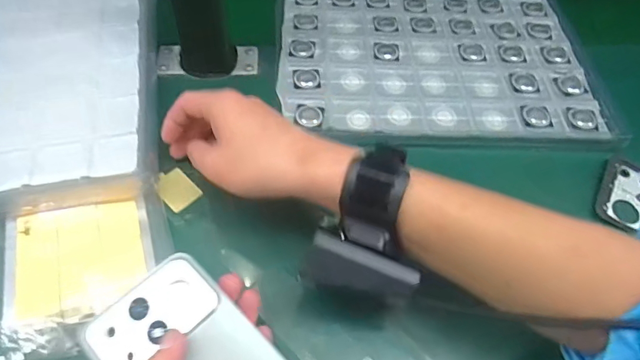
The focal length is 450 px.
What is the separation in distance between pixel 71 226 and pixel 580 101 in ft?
1.507

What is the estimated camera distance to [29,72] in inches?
15.08

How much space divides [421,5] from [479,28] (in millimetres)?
69

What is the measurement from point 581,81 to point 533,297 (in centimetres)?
29.5

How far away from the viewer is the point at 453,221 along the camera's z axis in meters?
0.256

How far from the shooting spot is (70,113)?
364mm

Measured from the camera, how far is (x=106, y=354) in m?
0.240

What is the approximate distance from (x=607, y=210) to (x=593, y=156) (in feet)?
0.169

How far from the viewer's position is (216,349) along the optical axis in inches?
9.84

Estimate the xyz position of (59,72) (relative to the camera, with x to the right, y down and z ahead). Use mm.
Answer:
(-230, -95, 385)

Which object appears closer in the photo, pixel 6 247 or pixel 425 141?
pixel 6 247

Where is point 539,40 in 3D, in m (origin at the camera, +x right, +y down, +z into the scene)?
(0.235, -0.149, 0.494)

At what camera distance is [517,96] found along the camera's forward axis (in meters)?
0.442

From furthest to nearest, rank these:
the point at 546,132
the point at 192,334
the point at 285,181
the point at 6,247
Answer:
the point at 546,132, the point at 6,247, the point at 285,181, the point at 192,334

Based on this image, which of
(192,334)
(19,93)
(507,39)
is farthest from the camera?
(507,39)

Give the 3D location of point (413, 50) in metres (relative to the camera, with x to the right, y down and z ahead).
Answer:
(0.096, -0.133, 0.469)

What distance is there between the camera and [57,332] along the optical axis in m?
0.286

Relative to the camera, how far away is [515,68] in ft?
1.523

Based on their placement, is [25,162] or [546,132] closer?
[25,162]

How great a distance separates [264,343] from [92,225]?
0.169 metres

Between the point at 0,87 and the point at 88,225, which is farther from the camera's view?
the point at 0,87

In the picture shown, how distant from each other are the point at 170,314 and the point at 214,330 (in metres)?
0.026

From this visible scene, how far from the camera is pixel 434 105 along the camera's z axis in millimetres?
431
